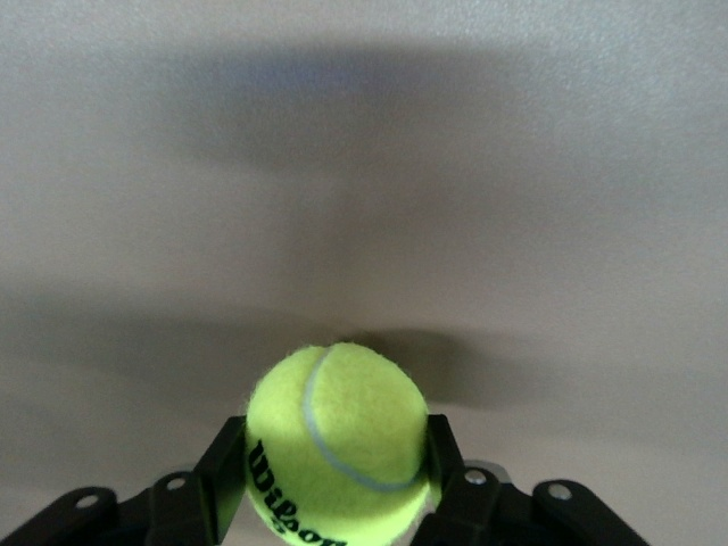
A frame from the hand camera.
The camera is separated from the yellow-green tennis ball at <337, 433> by 12.5 cm.
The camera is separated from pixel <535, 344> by 14.7 cm.
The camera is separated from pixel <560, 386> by 15.2 cm.
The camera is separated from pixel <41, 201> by 15.9 cm.
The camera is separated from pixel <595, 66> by 11.2 cm.
